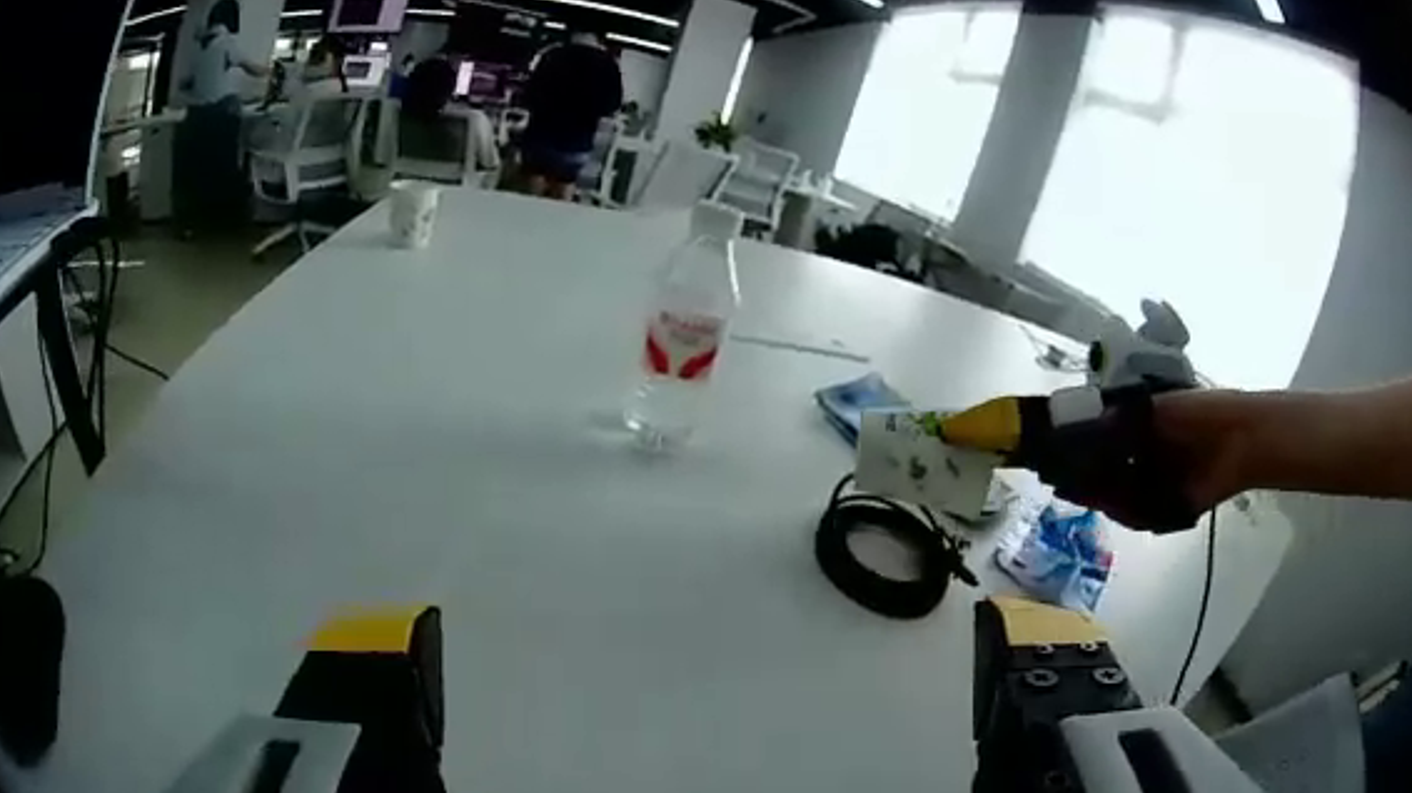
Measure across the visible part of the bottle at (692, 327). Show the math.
True size ≈ 4.9 cm
Opposite edges: (649, 314), (723, 337)
Size in pixels = sqrt((723 - 649)^2 + (337 - 314)^2) = 77 px
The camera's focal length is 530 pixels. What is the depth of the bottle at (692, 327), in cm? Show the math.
Distance = focal length * true size / size in pixels = 530 * 4.9 / 77 = 33.7 cm
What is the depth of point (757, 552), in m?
0.315
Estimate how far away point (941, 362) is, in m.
0.773
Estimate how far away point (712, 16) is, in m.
4.797
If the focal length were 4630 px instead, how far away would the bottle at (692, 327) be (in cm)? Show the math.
Distance = focal length * true size / size in pixels = 4630 * 4.9 / 77 = 294.6 cm
